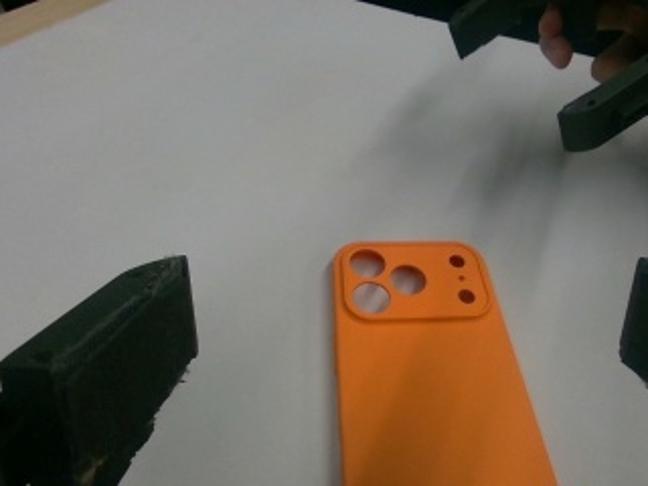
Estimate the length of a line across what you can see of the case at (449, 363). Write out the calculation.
Real size ≈ 7.4 cm
Opposite edges: (337, 367), (517, 361)
Apparent size = √((517 - 337)² + (367 - 361)²) = 180 px
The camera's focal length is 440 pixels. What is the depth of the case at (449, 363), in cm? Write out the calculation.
Depth = focal length · real size / apparent size = 440 · 7.4 / 180 = 18.1 cm
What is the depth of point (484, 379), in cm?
17.5
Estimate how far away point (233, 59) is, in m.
0.34
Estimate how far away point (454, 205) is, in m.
0.26
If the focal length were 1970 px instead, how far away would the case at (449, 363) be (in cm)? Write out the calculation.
Depth = focal length · real size / apparent size = 1970 · 7.4 / 180 = 81.0 cm
